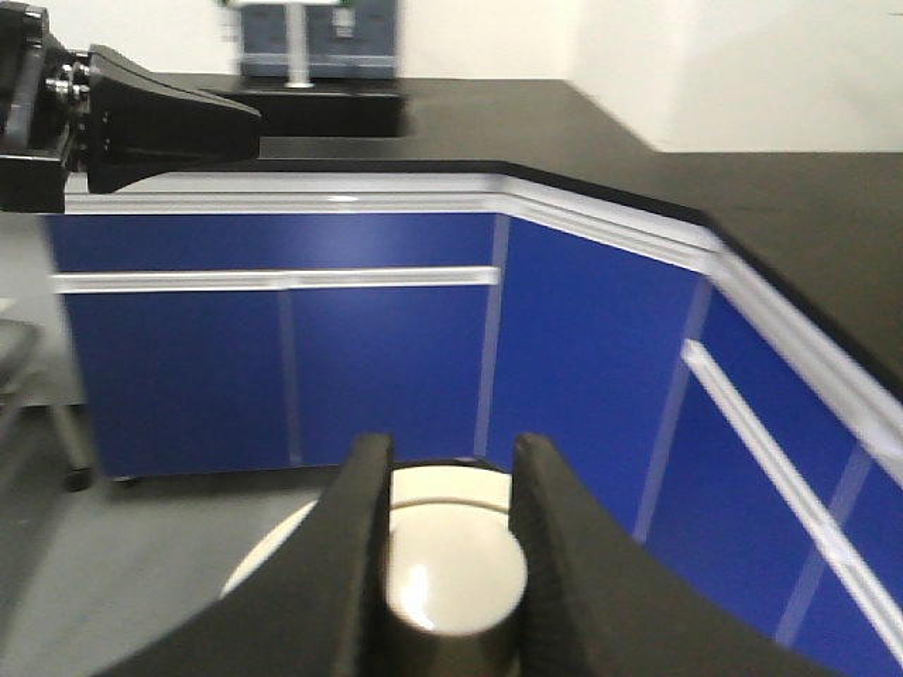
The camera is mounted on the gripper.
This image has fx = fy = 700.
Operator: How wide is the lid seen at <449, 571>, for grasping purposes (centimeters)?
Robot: About 1.8 centimeters.
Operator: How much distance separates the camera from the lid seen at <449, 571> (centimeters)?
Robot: About 9.1 centimeters.
